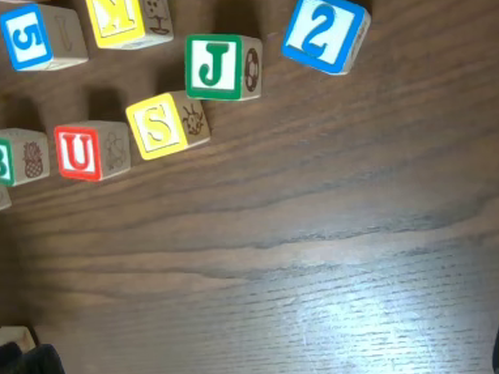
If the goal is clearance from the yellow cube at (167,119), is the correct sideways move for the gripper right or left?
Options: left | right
right
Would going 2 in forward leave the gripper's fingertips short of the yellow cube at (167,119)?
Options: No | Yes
Yes
